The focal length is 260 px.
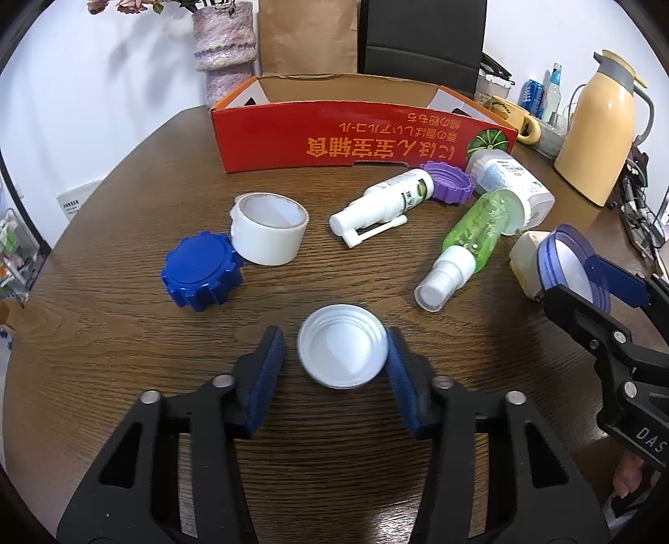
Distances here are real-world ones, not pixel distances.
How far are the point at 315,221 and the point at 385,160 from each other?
0.11 meters

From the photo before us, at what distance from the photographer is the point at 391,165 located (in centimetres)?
25.1

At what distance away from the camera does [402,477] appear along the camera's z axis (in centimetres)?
8.3

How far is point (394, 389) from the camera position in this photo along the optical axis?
9.5 cm

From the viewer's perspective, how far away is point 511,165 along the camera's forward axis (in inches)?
7.73

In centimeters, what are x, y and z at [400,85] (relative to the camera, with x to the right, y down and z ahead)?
(11.7, -30.8, 35.4)

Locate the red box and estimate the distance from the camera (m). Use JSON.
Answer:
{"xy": [360, 134], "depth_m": 0.217}

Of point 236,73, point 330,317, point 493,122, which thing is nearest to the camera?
point 330,317

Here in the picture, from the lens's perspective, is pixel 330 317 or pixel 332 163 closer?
pixel 330 317

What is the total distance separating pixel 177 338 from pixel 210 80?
1.686 ft

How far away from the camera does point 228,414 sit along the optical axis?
0.06m

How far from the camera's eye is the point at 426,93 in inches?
14.29

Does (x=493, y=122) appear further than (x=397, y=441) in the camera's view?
Yes

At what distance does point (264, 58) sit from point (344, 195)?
45.1cm

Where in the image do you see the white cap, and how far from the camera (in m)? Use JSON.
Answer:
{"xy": [342, 345], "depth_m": 0.115}

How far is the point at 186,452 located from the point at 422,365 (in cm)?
11.7

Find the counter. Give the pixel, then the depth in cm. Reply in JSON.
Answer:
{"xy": [126, 343], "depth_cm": 11.7}

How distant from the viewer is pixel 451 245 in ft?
0.48

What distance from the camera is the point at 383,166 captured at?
0.25 meters

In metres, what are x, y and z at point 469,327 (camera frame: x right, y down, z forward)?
(0.081, 0.037, 0.135)
